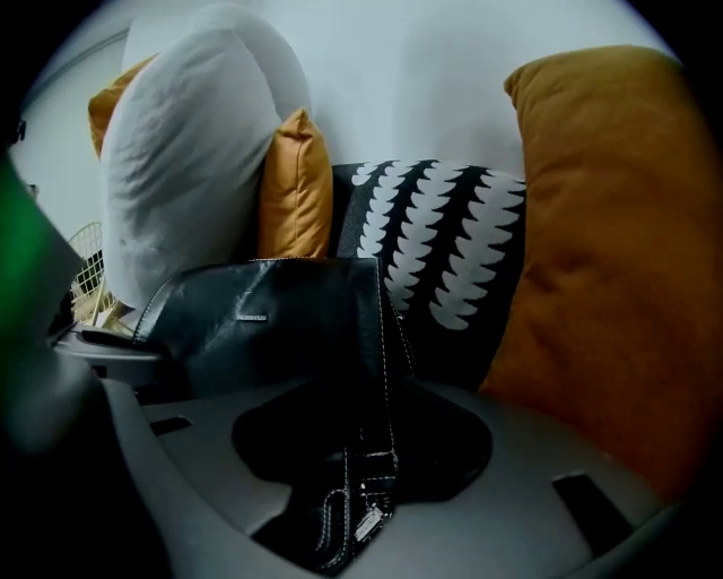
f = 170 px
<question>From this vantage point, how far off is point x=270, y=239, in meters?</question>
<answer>Point x=270, y=239 sits about 0.239 m away.</answer>
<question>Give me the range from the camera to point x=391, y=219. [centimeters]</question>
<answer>About 19.6 cm from the camera.</answer>
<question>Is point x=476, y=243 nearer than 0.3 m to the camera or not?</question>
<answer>Yep</answer>
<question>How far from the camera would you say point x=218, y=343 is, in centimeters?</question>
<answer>Point x=218, y=343 sits about 11.4 cm away.</answer>
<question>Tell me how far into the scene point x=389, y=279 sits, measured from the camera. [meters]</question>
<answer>0.209 m from the camera.</answer>
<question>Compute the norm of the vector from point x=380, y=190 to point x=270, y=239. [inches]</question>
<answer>Roughly 6.9 in in a straight line.</answer>
